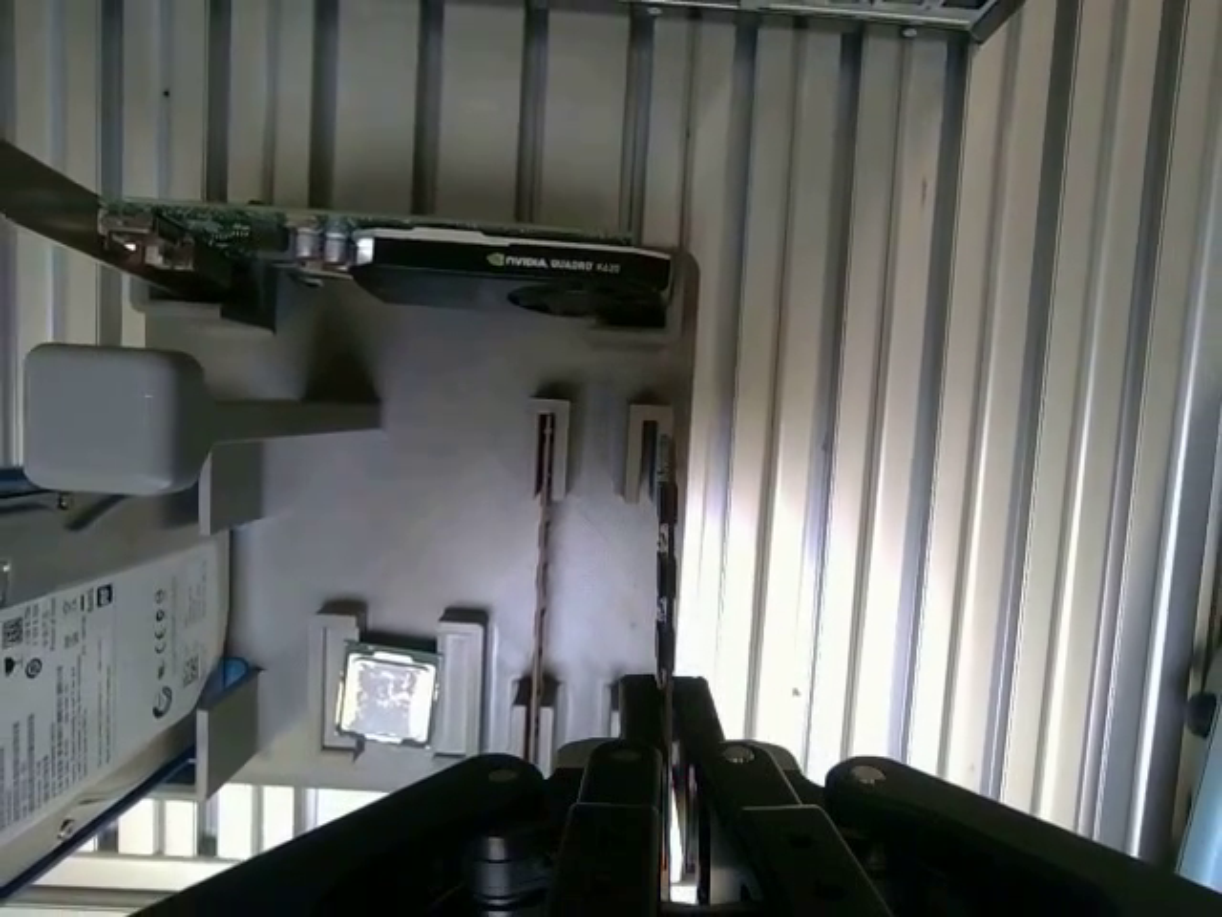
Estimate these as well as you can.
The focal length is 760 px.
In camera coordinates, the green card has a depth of 20.5 centimetres.
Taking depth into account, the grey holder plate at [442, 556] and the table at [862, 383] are 17.3 centimetres apart.
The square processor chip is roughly 3.5 centimetres across.
